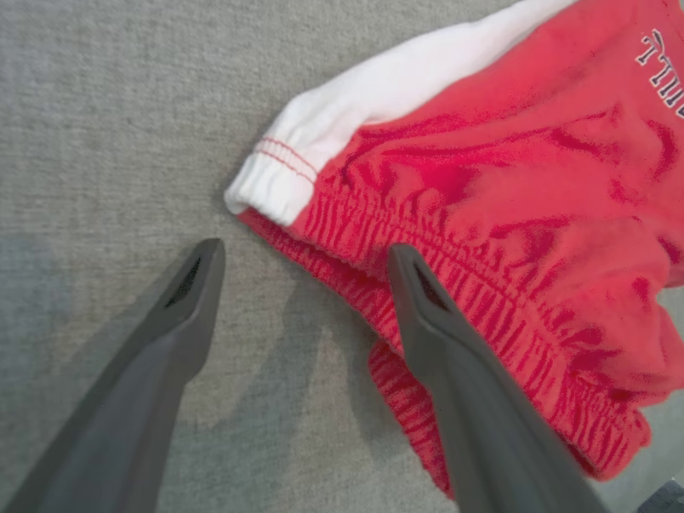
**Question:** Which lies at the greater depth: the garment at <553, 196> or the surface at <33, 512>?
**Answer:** The garment at <553, 196>

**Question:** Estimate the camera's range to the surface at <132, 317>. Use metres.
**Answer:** 0.090 m

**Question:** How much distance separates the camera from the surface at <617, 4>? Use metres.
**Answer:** 0.190 m

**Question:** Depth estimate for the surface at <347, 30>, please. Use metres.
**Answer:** 0.126 m

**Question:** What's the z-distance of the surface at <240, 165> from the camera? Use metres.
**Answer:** 0.105 m

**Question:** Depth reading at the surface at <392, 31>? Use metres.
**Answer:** 0.137 m

